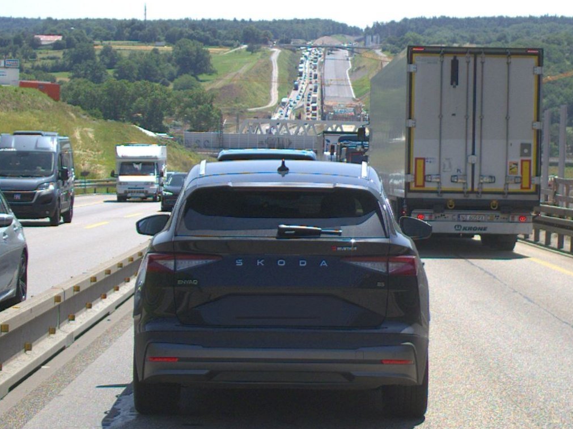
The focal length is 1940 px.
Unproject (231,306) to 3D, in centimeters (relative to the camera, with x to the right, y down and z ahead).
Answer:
(-31, 52, 1096)

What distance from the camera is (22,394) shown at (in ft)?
43.3

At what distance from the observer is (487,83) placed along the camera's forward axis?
36719 millimetres

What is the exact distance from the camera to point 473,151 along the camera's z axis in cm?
3675

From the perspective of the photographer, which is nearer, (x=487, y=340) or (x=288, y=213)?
(x=288, y=213)

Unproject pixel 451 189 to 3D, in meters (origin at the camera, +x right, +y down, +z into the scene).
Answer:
(3.14, -0.46, 36.85)

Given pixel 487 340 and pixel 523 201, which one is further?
pixel 523 201

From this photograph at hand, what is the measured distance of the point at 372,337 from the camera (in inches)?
432

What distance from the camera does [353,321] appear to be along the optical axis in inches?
431

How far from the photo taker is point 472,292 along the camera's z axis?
83.1 feet

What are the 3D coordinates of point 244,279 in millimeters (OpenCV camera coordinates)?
(-236, 360, 10853)

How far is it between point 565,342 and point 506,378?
11.6 feet

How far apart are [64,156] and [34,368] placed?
40479mm

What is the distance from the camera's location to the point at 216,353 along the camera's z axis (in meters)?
10.9

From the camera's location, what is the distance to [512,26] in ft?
120

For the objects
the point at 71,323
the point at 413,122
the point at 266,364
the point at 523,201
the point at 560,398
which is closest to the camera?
the point at 266,364

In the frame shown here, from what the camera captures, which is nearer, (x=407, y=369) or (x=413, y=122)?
(x=407, y=369)

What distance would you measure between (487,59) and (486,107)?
0.92 meters

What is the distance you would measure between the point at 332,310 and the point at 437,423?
1073 mm

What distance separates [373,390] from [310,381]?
1.21ft

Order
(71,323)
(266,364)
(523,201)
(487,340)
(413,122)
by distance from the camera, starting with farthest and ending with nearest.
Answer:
(413,122)
(523,201)
(487,340)
(71,323)
(266,364)

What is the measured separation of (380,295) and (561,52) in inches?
1042

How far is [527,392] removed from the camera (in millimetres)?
13917
